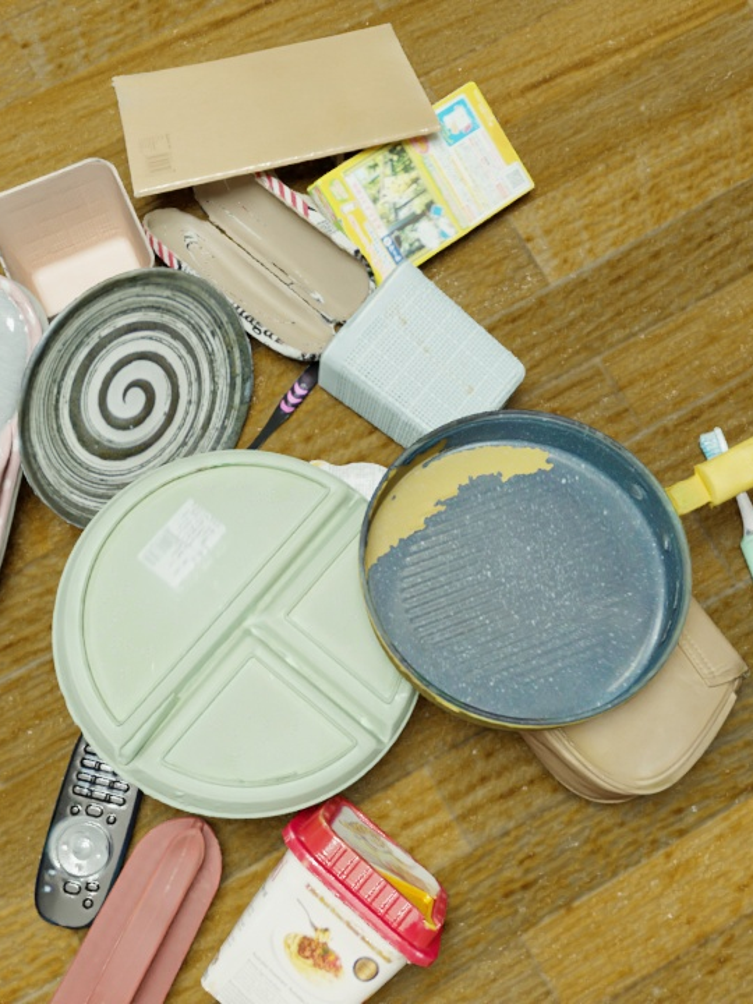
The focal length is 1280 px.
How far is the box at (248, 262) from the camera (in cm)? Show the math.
Endpoints: (148, 212), (319, 356)
Actual size ~ 15.4 cm
Size in the image = sqrt((319 - 148)**2 + (356 - 212)**2) = 224 px
Distance = focal length * actual size / size in the image = 1280 * 15.4 / 224 = 88.0 cm
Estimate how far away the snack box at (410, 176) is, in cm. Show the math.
Endpoints: (344, 235), (505, 133)
Actual size ~ 13.3 cm
Size in the image = sqrt((505 - 344)**2 + (235 - 133)**2) = 191 px
Distance = focal length * actual size / size in the image = 1280 * 13.3 / 191 = 89.1 cm
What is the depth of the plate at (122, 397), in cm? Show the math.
Endpoints: (21, 462), (249, 340)
Actual size ~ 16.7 cm
Size in the image = sqrt((249 - 21)**2 + (462 - 340)**2) = 259 px
Distance = focal length * actual size / size in the image = 1280 * 16.7 / 259 = 82.5 cm
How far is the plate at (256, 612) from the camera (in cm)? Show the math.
Endpoints: (233, 450), (233, 818)
Actual size ~ 22.2 cm
Size in the image = 818 - 450 = 368 px
Distance = focal length * actual size / size in the image = 1280 * 22.2 / 368 = 77.2 cm
